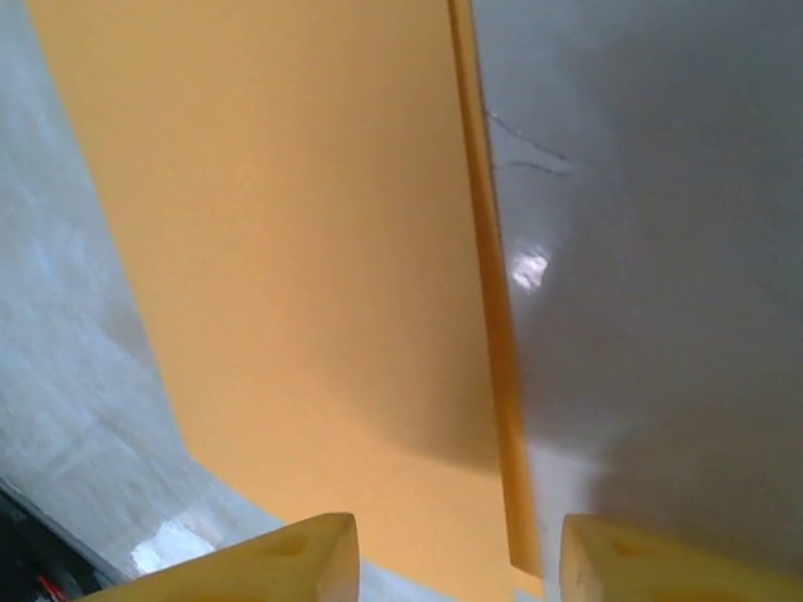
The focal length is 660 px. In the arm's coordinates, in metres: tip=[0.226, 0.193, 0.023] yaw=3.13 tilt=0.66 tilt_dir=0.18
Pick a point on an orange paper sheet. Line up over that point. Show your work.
Orange paper sheet: at (253, 56)
Going straight down, the gripper lands at: (513, 487)
Gap right in the image ≈ -0.045 m
Gap up in the image ≈ 0.059 m
Image right, in the arm's axes = (cos(yaw), sin(yaw)) = (cos(3.13), sin(3.13)) = (-1.000, 0.012)
Image up, in the arm's axes = (-sin(yaw), cos(yaw)) = (-0.012, -1.000)
Move = gap right × image right + gap up × image up = -0.045 × (-1.000, 0.012) + 0.059 × (-0.012, -1.000) = (0.044, -0.060) m
New position = tip + move = (0.226, 0.193) + (0.044, -0.060) = (0.270, 0.133) m
Distance to move = √(0.044² + (-0.060)²) = 0.074 m
Lined up already (within 0.02 m)? 0.074 ≥ 0.02, so no
